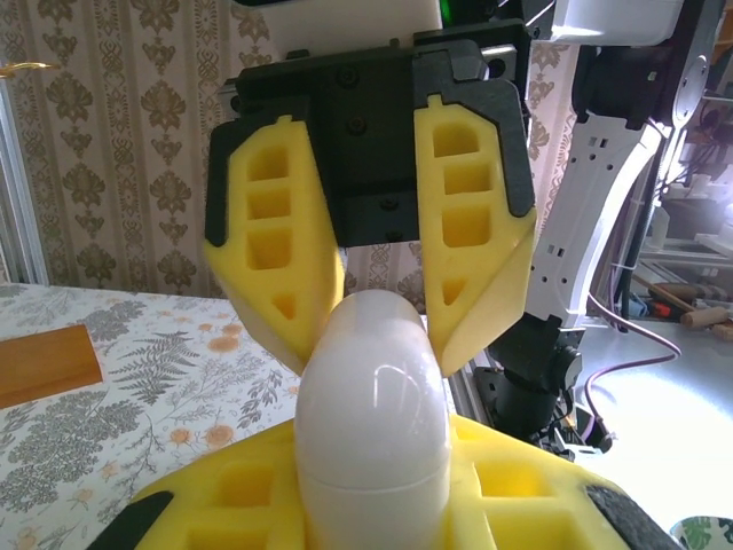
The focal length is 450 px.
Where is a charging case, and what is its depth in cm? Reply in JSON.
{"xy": [371, 401], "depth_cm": 5.8}
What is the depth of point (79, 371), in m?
0.510
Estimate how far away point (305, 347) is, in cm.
9.1
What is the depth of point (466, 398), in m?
0.560
